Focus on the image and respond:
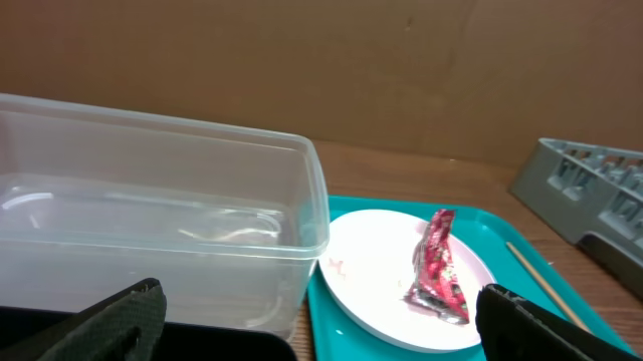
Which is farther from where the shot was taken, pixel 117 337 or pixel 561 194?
pixel 561 194

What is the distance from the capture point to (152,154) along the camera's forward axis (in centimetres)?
34.7

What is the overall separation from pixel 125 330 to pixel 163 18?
1.804ft

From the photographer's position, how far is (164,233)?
33.4 cm

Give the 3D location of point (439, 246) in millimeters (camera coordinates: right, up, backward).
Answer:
(127, -70, -353)

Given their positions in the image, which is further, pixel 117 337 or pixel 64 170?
pixel 64 170

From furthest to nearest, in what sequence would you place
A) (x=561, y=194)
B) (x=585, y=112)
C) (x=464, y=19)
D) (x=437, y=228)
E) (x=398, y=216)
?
(x=585, y=112) > (x=464, y=19) > (x=561, y=194) > (x=398, y=216) > (x=437, y=228)

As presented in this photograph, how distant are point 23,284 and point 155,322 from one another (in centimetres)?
16.9

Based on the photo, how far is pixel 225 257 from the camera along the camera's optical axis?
7.75 inches

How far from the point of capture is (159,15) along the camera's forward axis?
497mm

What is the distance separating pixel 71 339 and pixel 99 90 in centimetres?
61.4

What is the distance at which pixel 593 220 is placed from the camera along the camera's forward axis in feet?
1.498

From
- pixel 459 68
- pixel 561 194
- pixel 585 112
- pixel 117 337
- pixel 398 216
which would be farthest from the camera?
pixel 585 112

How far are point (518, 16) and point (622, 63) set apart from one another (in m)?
0.256

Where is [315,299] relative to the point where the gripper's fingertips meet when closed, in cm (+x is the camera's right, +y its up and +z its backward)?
(-0.5, -7.1, -19.5)

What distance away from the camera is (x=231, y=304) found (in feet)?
0.732

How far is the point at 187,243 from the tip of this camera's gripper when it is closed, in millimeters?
125

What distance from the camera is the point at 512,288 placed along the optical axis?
0.367 m

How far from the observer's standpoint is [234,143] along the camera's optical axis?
34.7 centimetres

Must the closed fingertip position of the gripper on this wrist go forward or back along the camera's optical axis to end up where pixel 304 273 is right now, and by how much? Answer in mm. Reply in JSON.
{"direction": "forward", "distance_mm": 119}

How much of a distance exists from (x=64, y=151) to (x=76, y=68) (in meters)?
0.280

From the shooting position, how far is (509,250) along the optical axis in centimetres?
42.9

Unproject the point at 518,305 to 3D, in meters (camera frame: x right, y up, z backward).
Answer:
(0.047, -0.030, -0.077)

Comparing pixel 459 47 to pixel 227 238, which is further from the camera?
pixel 459 47

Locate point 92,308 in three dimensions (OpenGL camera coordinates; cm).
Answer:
(-5.1, -2.8, -7.2)

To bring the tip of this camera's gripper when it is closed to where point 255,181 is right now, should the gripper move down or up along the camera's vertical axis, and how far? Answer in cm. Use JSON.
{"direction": "up", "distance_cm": 3.5}

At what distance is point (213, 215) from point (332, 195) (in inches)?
5.90
